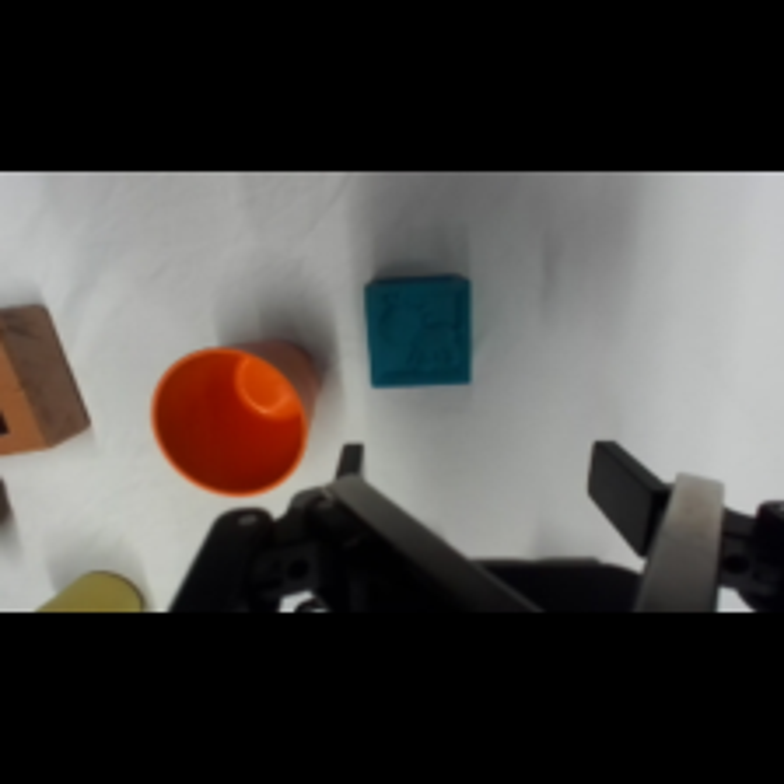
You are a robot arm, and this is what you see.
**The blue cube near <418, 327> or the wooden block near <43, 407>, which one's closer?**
The blue cube.

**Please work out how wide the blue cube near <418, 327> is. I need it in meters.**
0.052 meters.

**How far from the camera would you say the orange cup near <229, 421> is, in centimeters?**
26.0 centimeters.

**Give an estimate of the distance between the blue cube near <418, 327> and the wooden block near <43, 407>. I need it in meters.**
0.235 meters.

